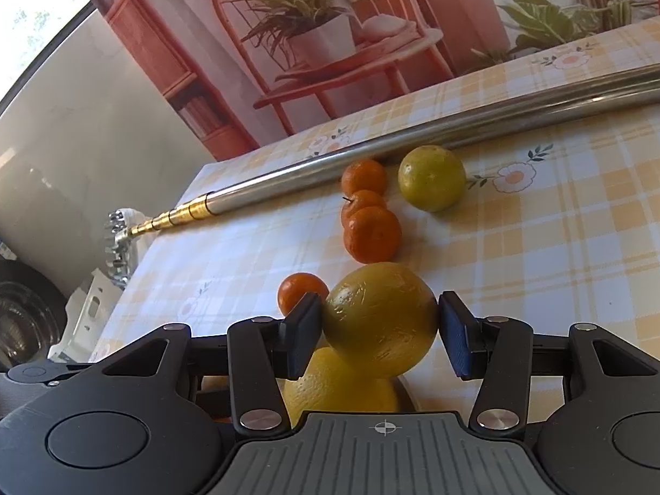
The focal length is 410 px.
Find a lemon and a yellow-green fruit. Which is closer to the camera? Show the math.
Lemon: at (331, 386), depth ≈ 15.7 cm
Yellow-green fruit: at (379, 315), depth ≈ 12.8 cm
Comparison: 12.8 < 15.7
Answer: yellow-green fruit
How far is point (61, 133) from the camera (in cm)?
104.5
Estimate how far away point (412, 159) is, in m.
0.28
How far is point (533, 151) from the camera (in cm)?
28.2
